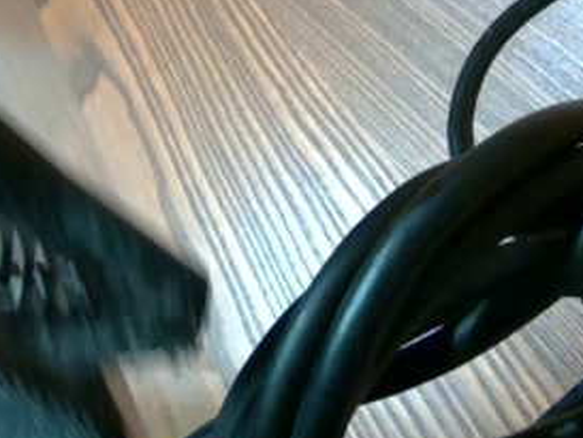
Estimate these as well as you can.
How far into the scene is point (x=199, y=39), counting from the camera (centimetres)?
36.9 cm
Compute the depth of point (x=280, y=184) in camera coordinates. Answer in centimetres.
31.3 cm
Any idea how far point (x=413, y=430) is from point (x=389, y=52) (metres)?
0.143 m
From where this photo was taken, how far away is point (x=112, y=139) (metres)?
0.435 m
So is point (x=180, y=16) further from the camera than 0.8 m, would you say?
No
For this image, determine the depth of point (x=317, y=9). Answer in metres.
0.304 m
